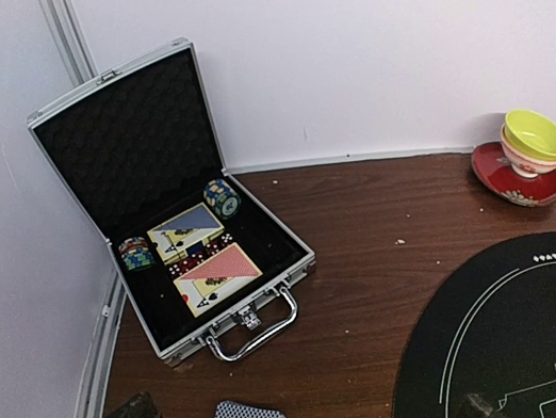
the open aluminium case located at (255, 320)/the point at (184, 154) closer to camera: The open aluminium case located at (255, 320)
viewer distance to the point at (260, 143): 0.577m
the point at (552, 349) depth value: 0.287m
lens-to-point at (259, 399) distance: 0.318m
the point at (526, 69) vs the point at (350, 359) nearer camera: The point at (350, 359)
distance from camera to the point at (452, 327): 0.335m
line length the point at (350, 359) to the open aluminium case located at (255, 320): 0.107m
